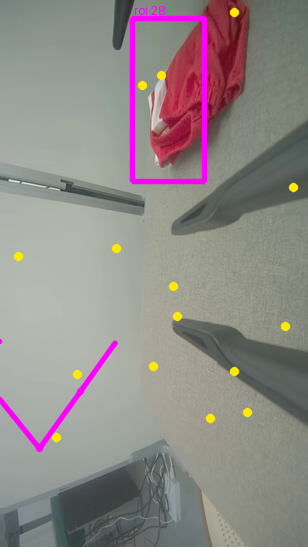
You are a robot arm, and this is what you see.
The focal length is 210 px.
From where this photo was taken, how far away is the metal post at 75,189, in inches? 24.6in
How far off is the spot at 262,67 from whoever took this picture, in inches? 7.7in
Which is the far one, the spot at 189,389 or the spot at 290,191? the spot at 189,389
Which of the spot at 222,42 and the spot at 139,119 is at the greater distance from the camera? the spot at 139,119
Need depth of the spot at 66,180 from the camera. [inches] 23.8in
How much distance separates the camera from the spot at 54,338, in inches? 24.2in
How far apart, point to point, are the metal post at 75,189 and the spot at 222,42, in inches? 20.3in
